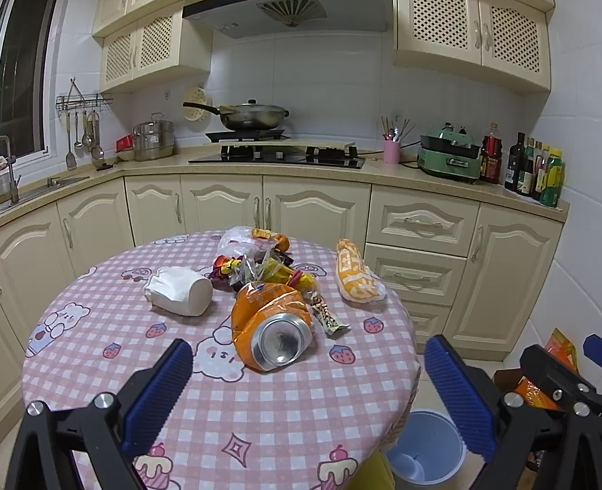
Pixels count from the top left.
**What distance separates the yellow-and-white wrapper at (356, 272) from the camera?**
Looks like 15.2in.

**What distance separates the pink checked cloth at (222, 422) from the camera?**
Looks like 8.2in.

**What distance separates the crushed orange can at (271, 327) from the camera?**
Looks like 10.7in.

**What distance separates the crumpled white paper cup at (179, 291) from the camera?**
Looks like 12.9in.

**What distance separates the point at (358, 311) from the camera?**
Looks like 14.4in.

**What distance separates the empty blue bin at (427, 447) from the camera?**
Looks like 25.9in.

